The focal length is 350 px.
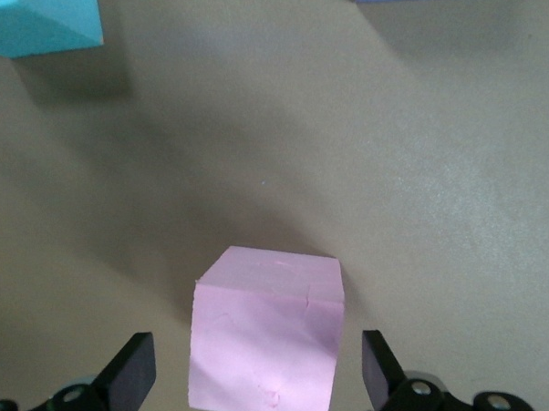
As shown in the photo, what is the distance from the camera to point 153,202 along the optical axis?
206mm

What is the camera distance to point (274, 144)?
0.193 m

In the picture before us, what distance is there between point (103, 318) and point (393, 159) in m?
0.199

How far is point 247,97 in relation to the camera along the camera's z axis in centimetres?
19.1

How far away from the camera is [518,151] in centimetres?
18.1

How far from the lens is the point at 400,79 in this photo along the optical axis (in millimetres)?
181

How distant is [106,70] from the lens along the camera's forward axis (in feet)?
0.640

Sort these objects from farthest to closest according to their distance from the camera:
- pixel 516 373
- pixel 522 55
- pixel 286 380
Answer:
pixel 516 373, pixel 522 55, pixel 286 380

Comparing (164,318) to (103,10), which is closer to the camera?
(103,10)

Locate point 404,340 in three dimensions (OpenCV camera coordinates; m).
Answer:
(0.076, 0.079, 0.203)

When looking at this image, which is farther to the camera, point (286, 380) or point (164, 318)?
point (164, 318)

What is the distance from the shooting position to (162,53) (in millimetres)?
191

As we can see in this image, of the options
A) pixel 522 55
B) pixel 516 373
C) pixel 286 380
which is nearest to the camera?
pixel 286 380

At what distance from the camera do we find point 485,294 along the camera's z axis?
194mm

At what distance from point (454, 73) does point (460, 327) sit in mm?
140

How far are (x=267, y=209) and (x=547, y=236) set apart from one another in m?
0.153

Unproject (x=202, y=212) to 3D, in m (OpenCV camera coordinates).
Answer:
(-0.041, 0.004, 0.204)

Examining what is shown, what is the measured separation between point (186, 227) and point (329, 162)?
9.0 cm

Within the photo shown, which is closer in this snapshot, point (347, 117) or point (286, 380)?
point (286, 380)

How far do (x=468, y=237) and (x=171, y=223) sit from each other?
167mm

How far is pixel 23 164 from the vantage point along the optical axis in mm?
209

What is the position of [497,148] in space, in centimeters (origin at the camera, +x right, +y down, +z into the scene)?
(11.7, -3.0, 18.1)

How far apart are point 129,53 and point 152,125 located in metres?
0.040
